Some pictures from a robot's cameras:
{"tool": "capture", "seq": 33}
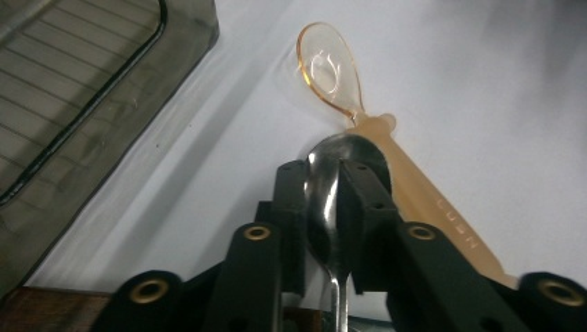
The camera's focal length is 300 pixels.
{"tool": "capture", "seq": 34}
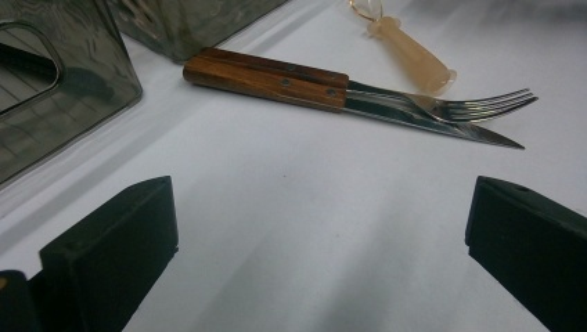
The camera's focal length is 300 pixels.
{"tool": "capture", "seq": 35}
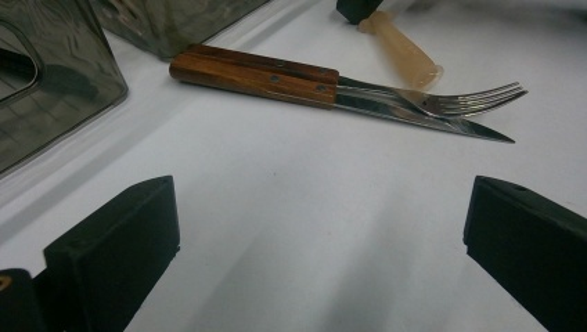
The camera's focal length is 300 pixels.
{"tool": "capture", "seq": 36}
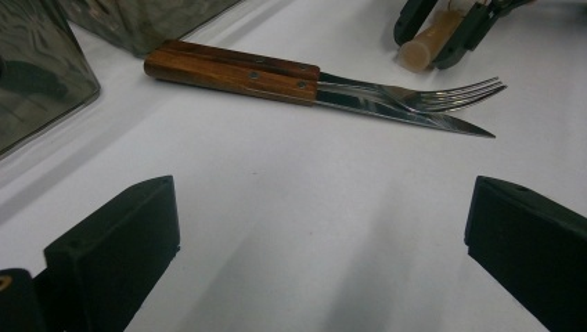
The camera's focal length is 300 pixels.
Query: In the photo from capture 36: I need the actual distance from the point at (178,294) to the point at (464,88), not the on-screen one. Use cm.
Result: about 20.0 centimeters
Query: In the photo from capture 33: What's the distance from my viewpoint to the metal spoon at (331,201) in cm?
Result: about 9.3 centimeters
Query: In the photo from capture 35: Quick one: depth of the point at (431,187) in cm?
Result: about 15.5 centimeters
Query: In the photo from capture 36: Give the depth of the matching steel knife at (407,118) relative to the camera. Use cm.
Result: about 17.5 centimeters
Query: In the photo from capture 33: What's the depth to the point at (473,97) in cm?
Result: about 15.1 centimeters
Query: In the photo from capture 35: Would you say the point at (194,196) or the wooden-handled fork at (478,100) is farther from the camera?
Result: the wooden-handled fork at (478,100)
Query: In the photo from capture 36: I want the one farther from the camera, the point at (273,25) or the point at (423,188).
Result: the point at (273,25)
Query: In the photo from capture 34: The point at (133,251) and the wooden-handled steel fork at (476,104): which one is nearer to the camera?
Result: the point at (133,251)
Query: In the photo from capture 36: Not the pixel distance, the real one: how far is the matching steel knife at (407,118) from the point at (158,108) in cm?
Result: about 14.2 centimeters
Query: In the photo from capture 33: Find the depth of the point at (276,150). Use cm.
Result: about 13.0 centimeters
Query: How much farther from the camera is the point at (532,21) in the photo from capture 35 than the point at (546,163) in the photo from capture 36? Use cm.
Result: 9.5 centimeters
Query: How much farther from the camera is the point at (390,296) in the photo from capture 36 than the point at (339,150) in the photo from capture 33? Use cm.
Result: 2.2 centimeters
